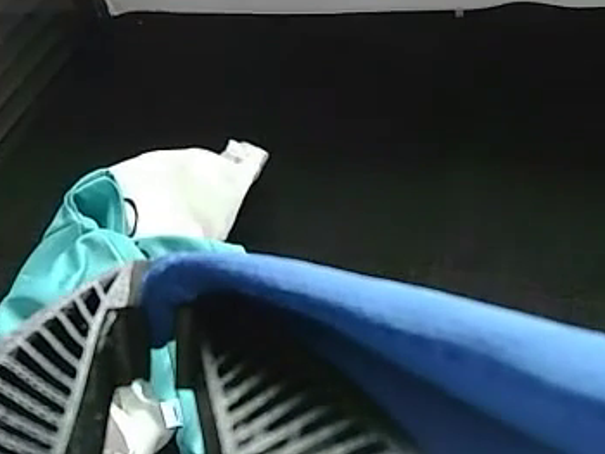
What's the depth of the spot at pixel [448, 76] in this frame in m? 0.670
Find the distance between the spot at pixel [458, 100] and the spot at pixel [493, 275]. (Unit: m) 0.184
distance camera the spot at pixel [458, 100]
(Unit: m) 0.644
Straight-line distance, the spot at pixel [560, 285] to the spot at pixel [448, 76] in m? 0.236
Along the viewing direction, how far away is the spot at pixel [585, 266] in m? 0.506
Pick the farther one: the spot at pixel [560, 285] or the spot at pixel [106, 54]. spot at pixel [106, 54]
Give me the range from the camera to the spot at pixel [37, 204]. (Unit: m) 0.674
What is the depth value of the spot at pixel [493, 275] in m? 0.515
